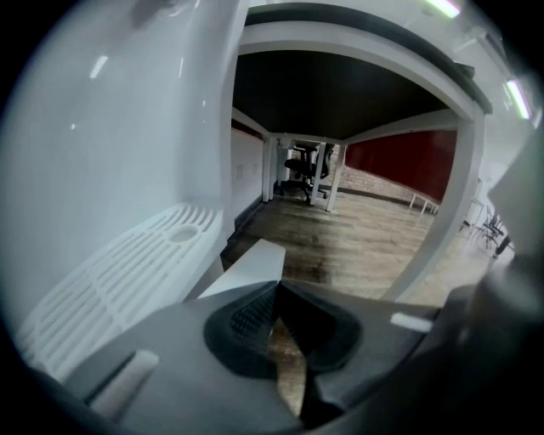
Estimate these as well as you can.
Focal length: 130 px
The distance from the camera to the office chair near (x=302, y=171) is 152.4 cm.
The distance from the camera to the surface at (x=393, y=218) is 126.2 cm.
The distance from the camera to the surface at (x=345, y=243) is 80.8 cm.
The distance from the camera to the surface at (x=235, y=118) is 54.9 cm.
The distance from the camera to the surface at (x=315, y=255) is 69.9 cm.
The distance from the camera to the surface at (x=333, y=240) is 84.0 cm.
